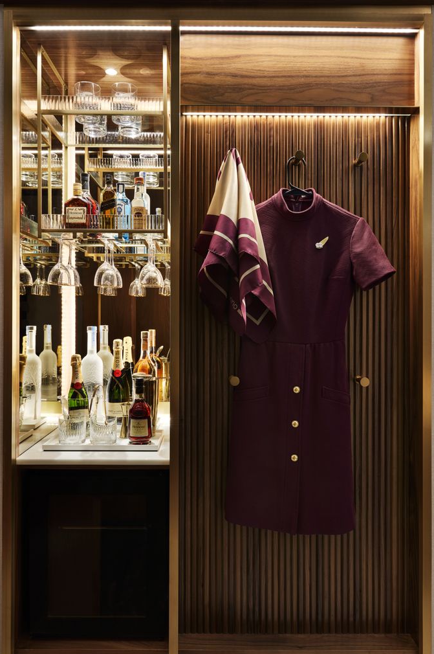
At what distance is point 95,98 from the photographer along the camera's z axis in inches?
69.4

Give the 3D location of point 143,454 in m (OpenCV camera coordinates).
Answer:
(-0.27, 0.46, 1.70)

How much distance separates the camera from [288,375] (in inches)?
68.3

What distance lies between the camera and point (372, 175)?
184 centimetres

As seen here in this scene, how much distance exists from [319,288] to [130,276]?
2.64ft

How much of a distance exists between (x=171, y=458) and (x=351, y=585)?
35.0 inches

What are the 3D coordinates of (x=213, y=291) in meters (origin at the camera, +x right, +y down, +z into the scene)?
(-0.01, -0.13, 1.69)

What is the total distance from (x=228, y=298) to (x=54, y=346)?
82 centimetres

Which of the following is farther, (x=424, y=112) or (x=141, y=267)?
(x=141, y=267)

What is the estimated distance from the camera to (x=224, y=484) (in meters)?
1.83

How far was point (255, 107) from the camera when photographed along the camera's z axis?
5.86 ft

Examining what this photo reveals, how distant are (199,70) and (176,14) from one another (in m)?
0.19

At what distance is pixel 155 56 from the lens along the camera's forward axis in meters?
1.76

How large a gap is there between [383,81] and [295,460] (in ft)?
4.77

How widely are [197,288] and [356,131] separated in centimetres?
88

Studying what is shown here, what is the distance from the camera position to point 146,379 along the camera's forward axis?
1874mm

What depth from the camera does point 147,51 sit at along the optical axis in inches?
69.0

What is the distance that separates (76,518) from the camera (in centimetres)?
168

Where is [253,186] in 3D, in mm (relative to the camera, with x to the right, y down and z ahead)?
(142, -552, 1834)
